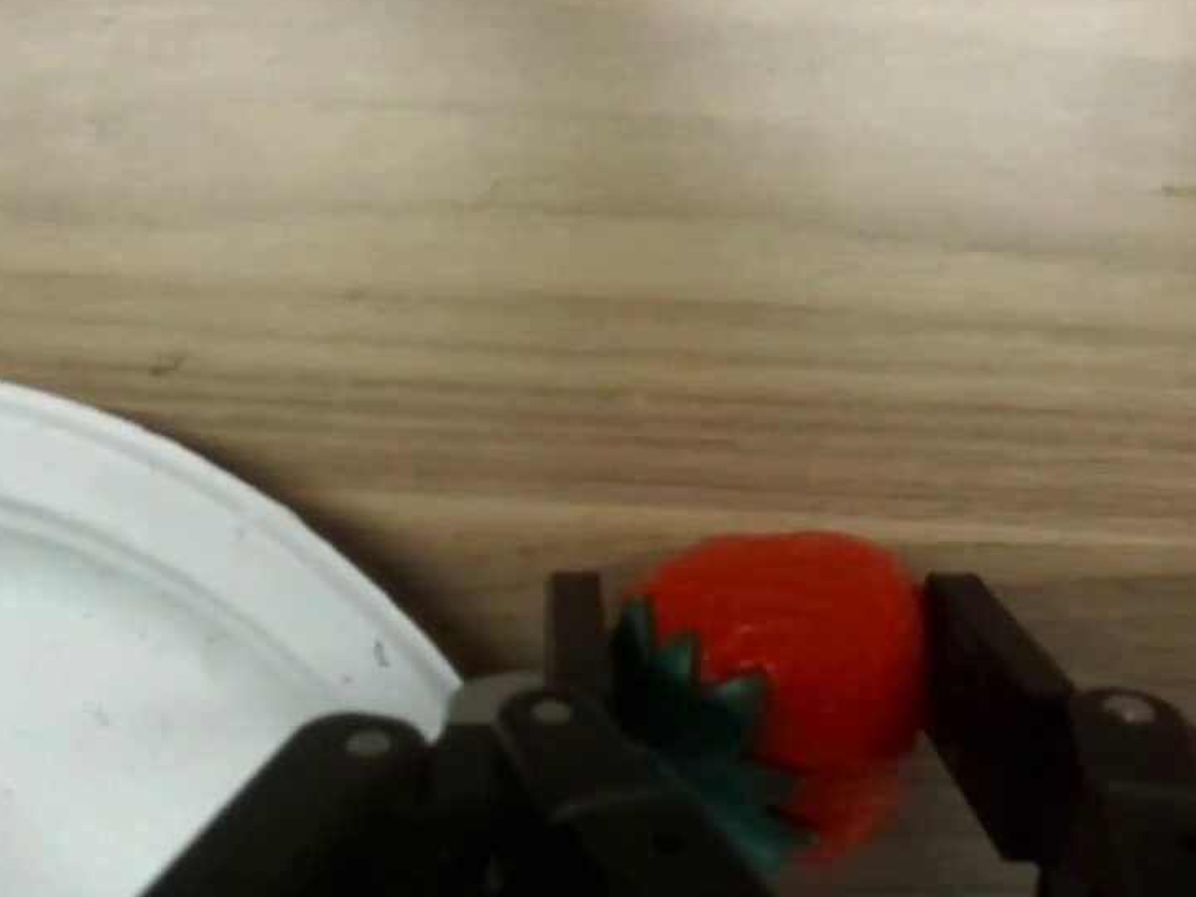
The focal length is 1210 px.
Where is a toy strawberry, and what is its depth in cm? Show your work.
Pixel: (774, 621)
Opposite edges: (763, 535), (777, 864)
Apparent size = sqrt((777 - 763)**2 + (864 - 535)**2) = 329 px
Real size ~ 4.3 cm
Depth = focal length * real size / apparent size = 1210 * 4.3 / 329 = 15.8 cm
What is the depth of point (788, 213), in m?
0.18
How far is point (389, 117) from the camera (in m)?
0.18
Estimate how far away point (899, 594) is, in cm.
16.2
